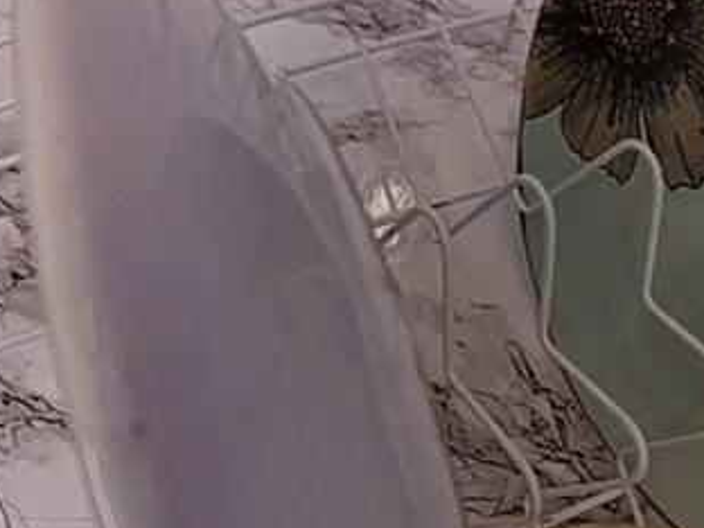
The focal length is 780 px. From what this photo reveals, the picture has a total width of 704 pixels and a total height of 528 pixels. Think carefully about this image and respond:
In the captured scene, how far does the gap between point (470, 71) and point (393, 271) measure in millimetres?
84

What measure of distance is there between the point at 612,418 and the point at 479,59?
143 mm

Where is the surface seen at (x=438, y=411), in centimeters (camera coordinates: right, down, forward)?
(2.9, 5.0, 26.0)

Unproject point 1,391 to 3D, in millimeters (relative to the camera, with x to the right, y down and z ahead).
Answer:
(-125, 45, 255)

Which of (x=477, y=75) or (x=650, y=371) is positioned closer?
(x=650, y=371)

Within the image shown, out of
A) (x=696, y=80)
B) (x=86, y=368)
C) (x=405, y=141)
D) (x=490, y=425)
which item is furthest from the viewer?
(x=405, y=141)

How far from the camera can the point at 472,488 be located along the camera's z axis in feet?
0.832

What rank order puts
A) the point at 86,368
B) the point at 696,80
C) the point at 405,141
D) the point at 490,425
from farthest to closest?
the point at 405,141 > the point at 490,425 > the point at 696,80 > the point at 86,368

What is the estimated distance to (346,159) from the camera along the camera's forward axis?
0.278m

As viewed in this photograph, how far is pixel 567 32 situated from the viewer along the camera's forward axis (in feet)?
0.706

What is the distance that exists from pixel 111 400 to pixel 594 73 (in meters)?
0.198

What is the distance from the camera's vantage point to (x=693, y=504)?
0.195m

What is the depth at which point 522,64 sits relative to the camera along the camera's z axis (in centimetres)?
29.0

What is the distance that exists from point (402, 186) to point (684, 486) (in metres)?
0.141

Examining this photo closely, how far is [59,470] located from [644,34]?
0.232 m

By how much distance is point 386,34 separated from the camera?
291 mm

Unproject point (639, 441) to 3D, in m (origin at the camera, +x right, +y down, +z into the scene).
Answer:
(0.082, 0.051, 0.209)

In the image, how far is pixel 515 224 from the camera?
0.900 feet

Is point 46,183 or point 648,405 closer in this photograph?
point 46,183

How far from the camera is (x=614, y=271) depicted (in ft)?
0.702

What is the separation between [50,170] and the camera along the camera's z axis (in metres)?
0.054

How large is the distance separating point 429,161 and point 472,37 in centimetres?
5.6

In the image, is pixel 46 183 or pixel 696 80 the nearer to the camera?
pixel 46 183
